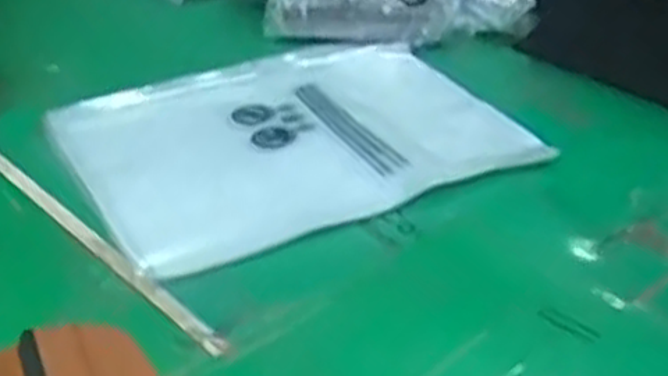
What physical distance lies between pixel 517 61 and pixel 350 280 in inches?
15.65

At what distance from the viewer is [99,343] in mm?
448

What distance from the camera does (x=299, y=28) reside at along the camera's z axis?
101.1 cm

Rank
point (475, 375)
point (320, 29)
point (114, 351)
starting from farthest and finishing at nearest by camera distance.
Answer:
point (320, 29) → point (475, 375) → point (114, 351)

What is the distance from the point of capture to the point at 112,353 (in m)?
0.446

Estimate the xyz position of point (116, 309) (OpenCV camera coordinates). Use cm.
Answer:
(-15.0, 8.4, 64.5)

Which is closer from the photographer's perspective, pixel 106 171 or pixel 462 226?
pixel 462 226

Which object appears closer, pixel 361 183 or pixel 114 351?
pixel 114 351

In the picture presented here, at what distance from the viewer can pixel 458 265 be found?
68.8cm

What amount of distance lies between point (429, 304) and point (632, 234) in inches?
6.82

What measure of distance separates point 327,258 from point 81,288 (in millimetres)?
179

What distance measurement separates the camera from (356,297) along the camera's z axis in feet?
2.185

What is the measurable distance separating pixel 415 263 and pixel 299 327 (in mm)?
109

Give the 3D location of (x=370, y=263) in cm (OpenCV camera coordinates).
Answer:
(2.7, 5.5, 69.5)

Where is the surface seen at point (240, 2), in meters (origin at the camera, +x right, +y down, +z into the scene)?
(-0.105, -0.205, 1.069)

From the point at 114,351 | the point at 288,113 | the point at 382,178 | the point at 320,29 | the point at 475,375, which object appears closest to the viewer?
the point at 114,351

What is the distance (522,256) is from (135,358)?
335mm

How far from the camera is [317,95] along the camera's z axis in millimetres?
890

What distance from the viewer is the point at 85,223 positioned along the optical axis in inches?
28.82

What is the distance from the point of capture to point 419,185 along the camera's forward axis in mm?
763

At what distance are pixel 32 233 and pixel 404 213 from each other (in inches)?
11.34

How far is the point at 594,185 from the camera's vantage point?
764mm

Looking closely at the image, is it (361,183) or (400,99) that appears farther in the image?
(400,99)
